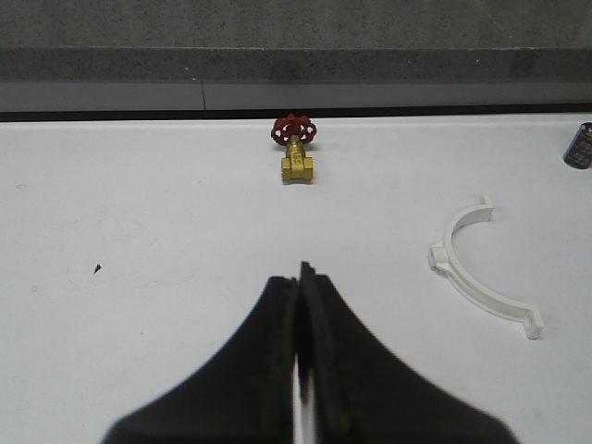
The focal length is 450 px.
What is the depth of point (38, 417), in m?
0.316
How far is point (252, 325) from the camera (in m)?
0.091
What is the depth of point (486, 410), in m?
0.322
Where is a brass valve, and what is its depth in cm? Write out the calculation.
Location: (297, 166)
Edges: (285, 157), (311, 157)
Apparent size = 311 - 285 = 26 px
True size: about 2.8 cm
Distance = focal length * true size / apparent size = 450 * 2.8 / 26 = 48.5 cm
